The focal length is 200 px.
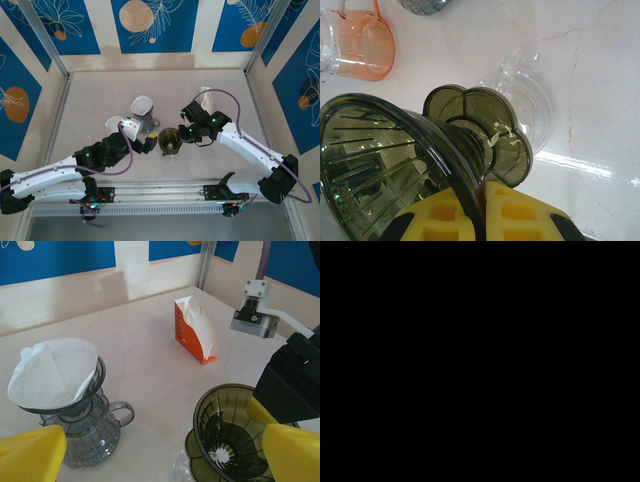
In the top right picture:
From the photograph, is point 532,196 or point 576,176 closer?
point 576,176

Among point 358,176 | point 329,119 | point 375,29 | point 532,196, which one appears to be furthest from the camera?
point 375,29

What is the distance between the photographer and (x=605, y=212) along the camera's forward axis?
8.83 inches

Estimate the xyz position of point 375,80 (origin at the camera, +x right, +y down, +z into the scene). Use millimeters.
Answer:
(-174, -67, 327)

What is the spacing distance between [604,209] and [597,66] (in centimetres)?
16.2

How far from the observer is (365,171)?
0.397 feet

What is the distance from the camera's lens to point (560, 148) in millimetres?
230

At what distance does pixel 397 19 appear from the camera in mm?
290

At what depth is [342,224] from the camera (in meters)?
0.111

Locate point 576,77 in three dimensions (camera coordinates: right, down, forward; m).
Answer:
(0.103, -0.046, 0.207)

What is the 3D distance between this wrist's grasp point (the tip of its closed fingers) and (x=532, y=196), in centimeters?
19.2

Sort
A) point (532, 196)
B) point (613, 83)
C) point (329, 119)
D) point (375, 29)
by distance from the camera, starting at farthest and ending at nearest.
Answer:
point (375, 29) > point (532, 196) > point (613, 83) > point (329, 119)

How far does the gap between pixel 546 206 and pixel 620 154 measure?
0.613 ft

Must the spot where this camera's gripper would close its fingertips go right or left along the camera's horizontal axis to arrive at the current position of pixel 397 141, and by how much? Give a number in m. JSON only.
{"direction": "left", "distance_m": 0.052}

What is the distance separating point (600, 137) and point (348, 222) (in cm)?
23.1

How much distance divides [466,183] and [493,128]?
0.074m

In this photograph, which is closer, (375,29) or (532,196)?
(532,196)

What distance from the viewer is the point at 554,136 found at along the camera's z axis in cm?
23.0

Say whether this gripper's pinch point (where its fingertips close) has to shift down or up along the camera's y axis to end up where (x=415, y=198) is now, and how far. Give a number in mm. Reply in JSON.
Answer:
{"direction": "down", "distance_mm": 18}

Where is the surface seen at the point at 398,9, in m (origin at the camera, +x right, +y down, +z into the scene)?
(-0.117, -0.162, 0.284)

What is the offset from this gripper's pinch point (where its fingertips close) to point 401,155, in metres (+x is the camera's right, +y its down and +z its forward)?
(-0.052, -0.011, 0.034)

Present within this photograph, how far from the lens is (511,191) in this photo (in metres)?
0.078

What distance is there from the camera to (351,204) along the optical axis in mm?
116

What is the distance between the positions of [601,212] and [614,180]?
0.146 feet

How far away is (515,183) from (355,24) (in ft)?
0.903

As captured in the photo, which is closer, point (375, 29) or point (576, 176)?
point (576, 176)

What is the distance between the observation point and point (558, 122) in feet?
0.737
